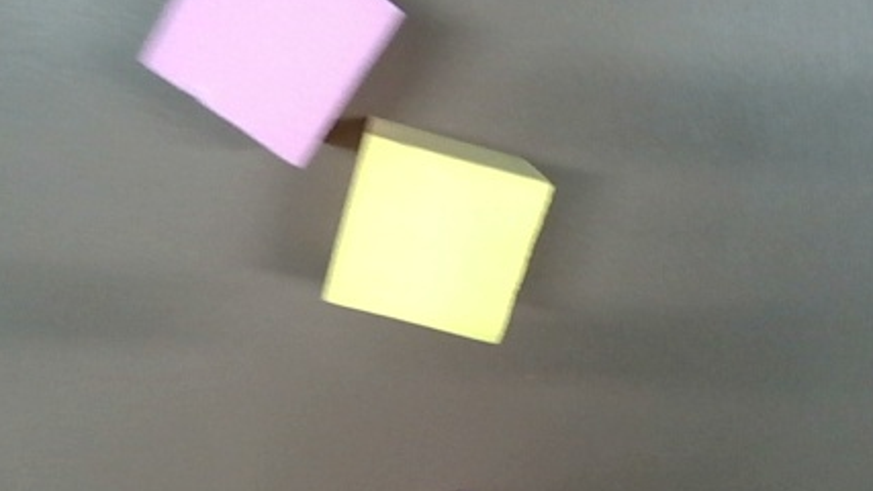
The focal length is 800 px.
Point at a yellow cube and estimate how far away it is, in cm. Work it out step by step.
Pixel: (442, 219)
Opposite edges: (346, 208), (528, 255)
Apparent size = √((528 - 346)² + (255 - 208)²) = 188 px
Physical size ≈ 6.4 cm
Distance = focal length × physical size / apparent size = 800 × 6.4 / 188 = 27.2 cm
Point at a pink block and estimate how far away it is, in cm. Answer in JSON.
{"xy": [270, 31], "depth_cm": 24.5}
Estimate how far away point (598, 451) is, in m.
0.36
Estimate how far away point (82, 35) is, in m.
0.31
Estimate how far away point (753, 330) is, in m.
0.34
